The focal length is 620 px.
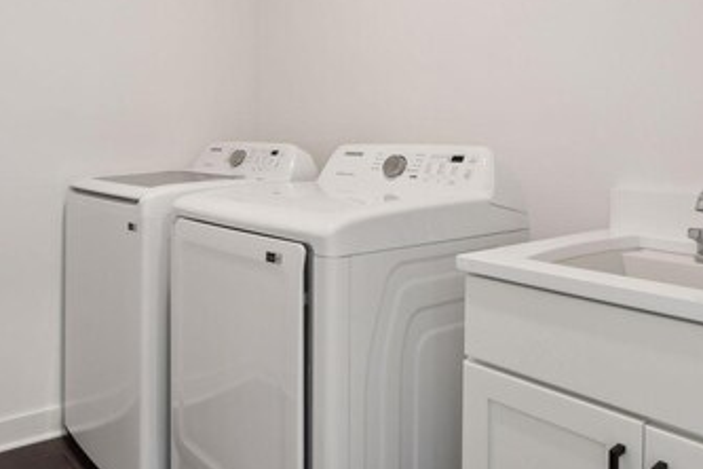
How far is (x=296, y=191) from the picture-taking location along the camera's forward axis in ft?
6.14

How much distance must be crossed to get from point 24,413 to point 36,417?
5 centimetres

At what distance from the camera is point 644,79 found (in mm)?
1602

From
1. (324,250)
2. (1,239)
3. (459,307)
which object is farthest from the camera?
(1,239)

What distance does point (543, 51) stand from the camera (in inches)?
69.5

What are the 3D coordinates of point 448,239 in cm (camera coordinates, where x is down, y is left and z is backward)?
(0, -22, -156)

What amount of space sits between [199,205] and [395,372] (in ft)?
2.06

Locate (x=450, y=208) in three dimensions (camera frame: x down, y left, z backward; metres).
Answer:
(-0.07, -0.23, -1.56)

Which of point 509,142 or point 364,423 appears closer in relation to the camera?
point 364,423

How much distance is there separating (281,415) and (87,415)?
1.01 meters

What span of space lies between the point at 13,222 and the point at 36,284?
0.80ft

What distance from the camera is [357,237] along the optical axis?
1341 millimetres

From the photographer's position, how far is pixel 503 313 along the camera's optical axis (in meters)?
1.26

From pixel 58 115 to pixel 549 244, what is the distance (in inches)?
66.5

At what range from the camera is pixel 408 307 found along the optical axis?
1483 millimetres

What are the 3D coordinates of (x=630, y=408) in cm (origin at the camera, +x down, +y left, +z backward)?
(26, -43, -111)

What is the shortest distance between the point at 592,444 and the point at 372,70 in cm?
143

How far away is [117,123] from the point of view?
2.27m

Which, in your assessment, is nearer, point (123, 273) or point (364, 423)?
point (364, 423)

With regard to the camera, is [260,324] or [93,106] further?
[93,106]

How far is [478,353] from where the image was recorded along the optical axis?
4.31 feet

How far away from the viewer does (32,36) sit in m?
2.00

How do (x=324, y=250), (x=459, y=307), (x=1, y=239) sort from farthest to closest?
1. (x=1, y=239)
2. (x=459, y=307)
3. (x=324, y=250)
